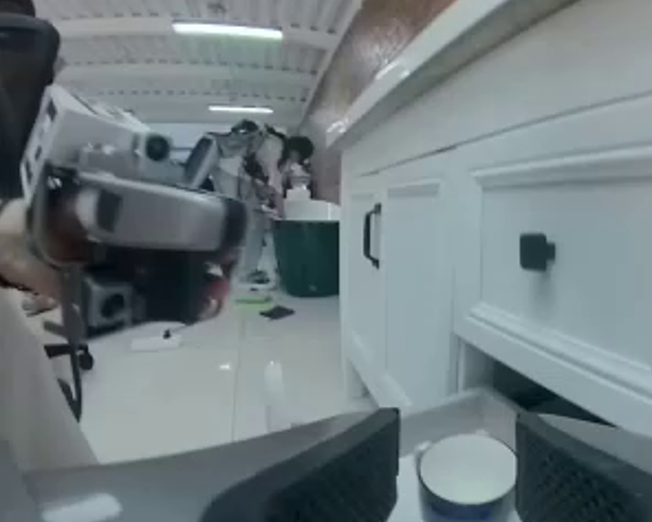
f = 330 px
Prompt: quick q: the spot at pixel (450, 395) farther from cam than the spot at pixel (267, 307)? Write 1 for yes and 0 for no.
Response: 0

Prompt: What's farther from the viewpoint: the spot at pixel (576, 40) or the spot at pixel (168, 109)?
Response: the spot at pixel (168, 109)

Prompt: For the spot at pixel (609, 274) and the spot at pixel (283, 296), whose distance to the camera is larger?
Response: the spot at pixel (283, 296)

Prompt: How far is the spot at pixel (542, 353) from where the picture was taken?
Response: 217 millimetres

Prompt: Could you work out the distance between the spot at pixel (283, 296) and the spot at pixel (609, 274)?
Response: 2231 millimetres

